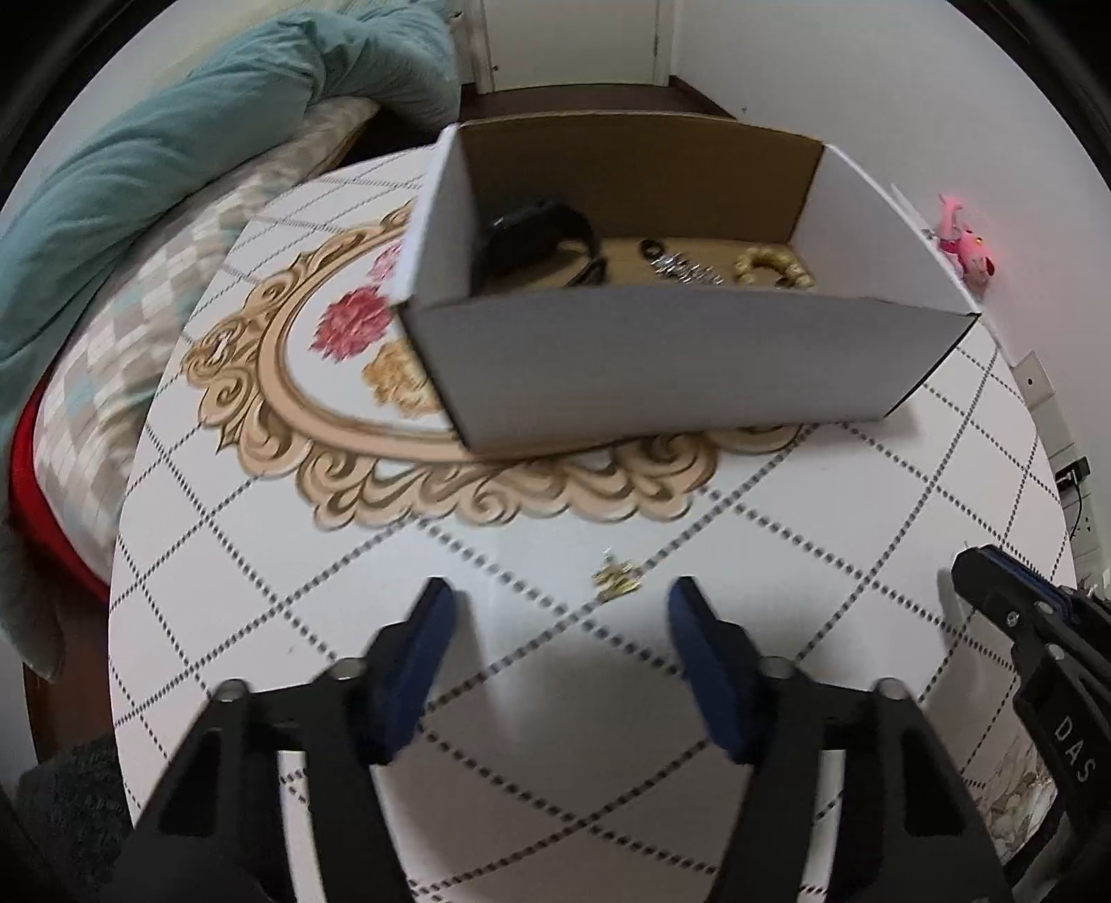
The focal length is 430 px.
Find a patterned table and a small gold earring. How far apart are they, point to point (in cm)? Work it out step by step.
Patterned table: pixel (487, 542), depth ≈ 13.5 cm
Small gold earring: pixel (615, 581), depth ≈ 12.8 cm
Offset in the image plane ≈ 4.2 cm
Depth offset = 13.5 - 12.8 = 0.7 cm
Total distance = √(offset in the image plane² + depth offset²) = √(4.2² + 0.7²) = 4.3 cm
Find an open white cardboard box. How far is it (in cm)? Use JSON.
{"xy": [667, 362], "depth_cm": 10.8}
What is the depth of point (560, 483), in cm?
14.2
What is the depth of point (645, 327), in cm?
9.5
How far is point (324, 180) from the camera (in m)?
0.259
